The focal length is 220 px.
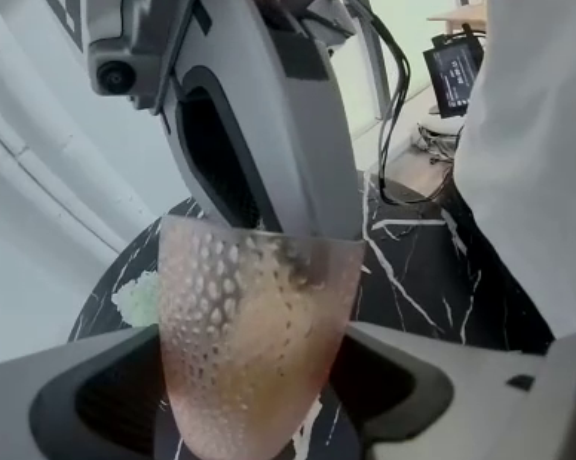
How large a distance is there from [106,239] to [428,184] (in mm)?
1665

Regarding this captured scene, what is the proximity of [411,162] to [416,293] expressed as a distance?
1.501 metres

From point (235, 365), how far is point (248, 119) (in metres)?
0.082

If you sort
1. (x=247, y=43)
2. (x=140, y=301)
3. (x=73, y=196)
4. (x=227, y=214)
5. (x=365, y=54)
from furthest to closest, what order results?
(x=365, y=54)
(x=73, y=196)
(x=140, y=301)
(x=227, y=214)
(x=247, y=43)

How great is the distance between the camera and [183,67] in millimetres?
64

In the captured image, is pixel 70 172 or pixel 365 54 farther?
pixel 365 54

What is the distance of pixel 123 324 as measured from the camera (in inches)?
13.40

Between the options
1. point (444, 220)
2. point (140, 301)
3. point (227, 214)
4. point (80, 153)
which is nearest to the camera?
point (227, 214)

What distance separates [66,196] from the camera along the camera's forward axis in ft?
1.388

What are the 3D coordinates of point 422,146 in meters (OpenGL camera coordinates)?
(0.963, 0.568, -1.453)

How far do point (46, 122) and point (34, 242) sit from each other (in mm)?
488

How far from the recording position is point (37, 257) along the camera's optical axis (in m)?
0.504

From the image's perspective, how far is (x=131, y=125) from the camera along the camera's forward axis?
1.888 ft

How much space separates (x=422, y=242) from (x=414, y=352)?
244 millimetres

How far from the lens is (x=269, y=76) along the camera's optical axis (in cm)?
4.4

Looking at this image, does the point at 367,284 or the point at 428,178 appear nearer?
the point at 367,284

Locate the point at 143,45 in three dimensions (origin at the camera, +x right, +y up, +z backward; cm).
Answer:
(-5.1, 7.0, -5.7)

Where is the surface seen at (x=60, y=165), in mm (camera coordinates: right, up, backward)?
(-578, 164, -378)

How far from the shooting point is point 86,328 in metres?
0.356

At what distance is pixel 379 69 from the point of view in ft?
4.373

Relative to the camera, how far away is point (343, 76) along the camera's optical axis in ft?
4.193

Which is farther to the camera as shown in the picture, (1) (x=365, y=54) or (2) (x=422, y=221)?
(1) (x=365, y=54)
